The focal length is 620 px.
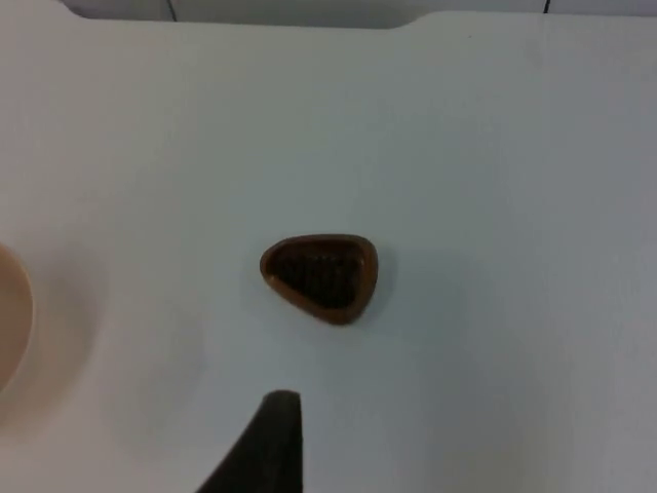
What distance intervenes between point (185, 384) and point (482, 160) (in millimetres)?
316

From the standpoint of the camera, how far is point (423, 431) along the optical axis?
17.69 inches

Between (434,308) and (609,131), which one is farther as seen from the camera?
(609,131)

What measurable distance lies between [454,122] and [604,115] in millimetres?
132

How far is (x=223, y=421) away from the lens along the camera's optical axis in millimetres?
465

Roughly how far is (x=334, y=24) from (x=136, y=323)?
38.7cm

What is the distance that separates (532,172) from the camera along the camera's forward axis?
0.546 metres

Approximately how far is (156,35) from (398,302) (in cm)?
39.7

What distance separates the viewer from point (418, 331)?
48.5cm

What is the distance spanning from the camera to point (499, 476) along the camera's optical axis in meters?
0.431

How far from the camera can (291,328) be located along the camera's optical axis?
0.495m

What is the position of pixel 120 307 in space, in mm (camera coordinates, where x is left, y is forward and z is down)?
(170, 516, 35)

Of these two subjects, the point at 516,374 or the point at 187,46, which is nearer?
the point at 516,374

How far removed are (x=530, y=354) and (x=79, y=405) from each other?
342 mm

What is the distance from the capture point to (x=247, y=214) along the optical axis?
0.549 m

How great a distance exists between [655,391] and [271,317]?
0.286m

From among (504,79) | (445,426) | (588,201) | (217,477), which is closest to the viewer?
(217,477)

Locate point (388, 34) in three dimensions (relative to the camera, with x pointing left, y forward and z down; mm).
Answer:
(-62, 638, -233)

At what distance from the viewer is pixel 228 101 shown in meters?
0.613

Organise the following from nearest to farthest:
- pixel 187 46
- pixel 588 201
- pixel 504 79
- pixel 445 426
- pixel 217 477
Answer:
1. pixel 217 477
2. pixel 445 426
3. pixel 588 201
4. pixel 504 79
5. pixel 187 46

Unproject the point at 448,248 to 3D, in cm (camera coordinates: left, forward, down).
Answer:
(-10.0, 51.7, -1.4)

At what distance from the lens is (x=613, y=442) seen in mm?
435

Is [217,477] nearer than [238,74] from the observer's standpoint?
Yes
